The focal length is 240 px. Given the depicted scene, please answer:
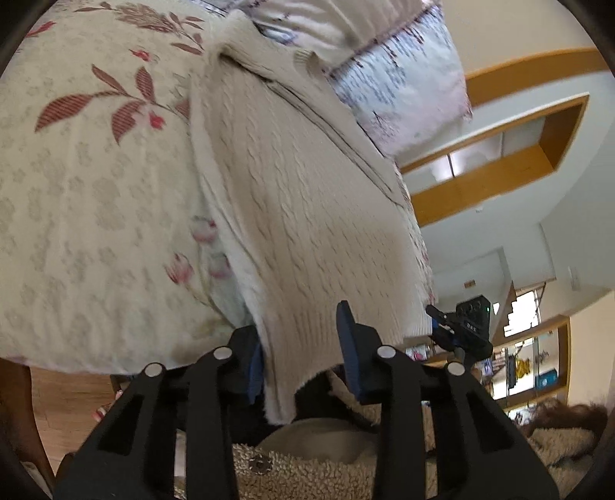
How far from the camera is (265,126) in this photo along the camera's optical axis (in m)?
0.17

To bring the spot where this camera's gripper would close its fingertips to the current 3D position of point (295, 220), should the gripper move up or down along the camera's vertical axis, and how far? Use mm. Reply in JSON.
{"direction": "up", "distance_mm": 56}

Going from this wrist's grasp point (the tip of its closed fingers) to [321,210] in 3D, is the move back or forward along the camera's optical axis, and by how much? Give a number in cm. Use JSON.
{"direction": "forward", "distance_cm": 6.7}

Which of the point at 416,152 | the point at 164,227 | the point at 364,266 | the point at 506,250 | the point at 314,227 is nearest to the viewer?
the point at 164,227

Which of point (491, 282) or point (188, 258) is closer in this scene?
point (188, 258)

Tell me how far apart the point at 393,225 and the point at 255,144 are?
30.5 cm

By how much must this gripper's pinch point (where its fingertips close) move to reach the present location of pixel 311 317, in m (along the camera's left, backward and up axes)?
(-0.004, -0.011, -0.005)

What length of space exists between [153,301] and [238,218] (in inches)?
2.27

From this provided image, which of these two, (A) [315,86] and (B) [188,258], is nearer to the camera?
(B) [188,258]

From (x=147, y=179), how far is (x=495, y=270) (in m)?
4.51

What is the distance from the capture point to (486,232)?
8.414 feet

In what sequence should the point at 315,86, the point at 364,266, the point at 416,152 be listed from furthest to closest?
the point at 416,152 > the point at 315,86 > the point at 364,266

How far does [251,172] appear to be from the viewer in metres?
0.14

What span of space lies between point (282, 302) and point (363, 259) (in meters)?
0.13

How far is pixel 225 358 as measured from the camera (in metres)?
0.07

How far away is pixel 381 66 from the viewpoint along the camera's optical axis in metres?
0.39

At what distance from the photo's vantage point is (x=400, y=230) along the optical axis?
0.43m

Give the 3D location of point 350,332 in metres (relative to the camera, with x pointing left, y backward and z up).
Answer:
(-0.018, -0.092, -0.033)

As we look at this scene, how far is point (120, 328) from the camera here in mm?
63

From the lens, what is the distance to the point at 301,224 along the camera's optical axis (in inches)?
6.49

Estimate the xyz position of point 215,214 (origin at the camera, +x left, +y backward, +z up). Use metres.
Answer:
(0.044, -0.108, 0.018)

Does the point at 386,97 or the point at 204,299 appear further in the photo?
the point at 386,97

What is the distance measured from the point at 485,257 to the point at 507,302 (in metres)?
0.95

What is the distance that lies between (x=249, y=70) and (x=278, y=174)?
5.44 inches

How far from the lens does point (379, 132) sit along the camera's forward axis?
564mm

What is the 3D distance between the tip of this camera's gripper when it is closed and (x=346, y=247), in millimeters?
98

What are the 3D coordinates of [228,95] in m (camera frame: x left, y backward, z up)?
(0.060, -0.148, 0.122)
